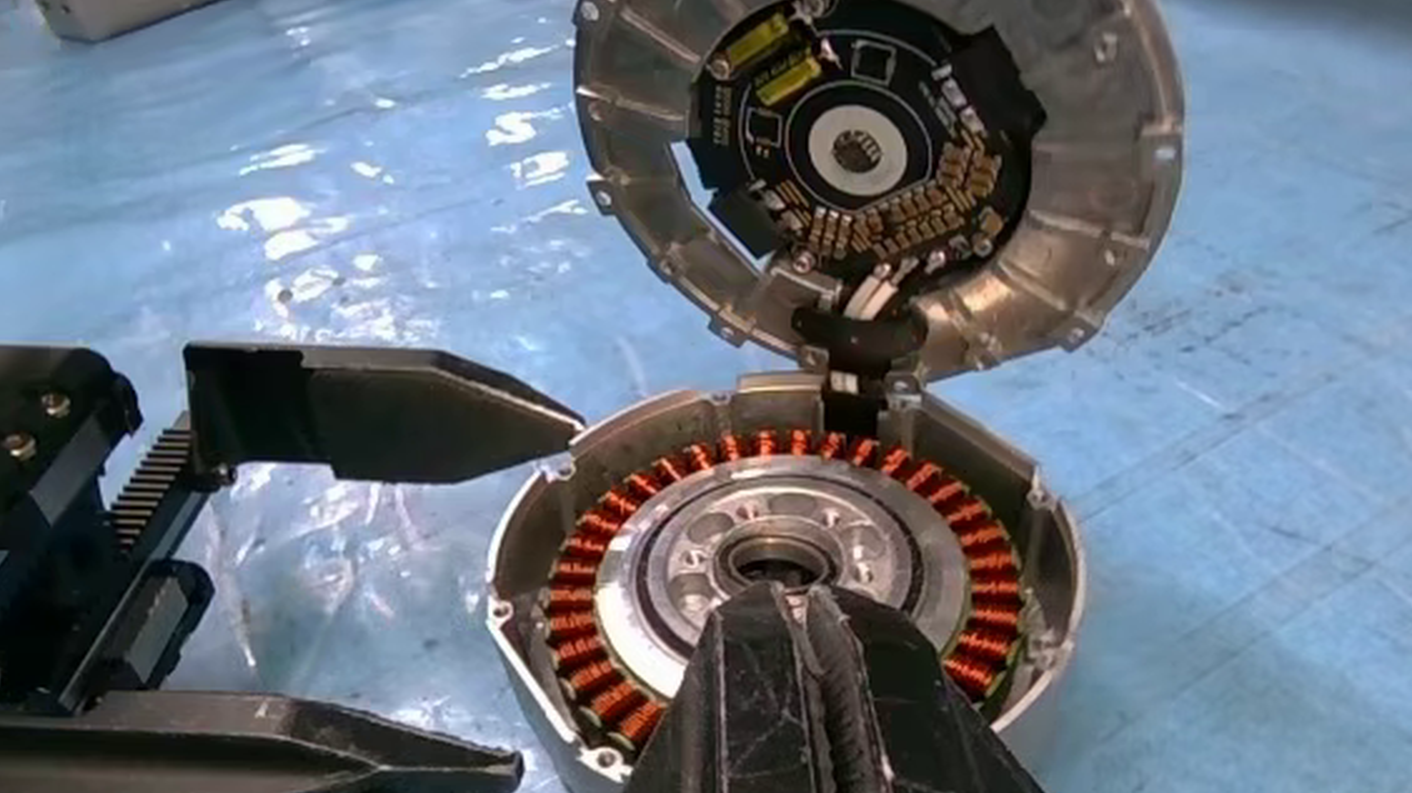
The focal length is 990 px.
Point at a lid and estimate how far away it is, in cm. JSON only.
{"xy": [917, 108], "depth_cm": 14.4}
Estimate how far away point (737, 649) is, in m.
0.083
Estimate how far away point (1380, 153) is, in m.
0.302
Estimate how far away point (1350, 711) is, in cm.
16.3
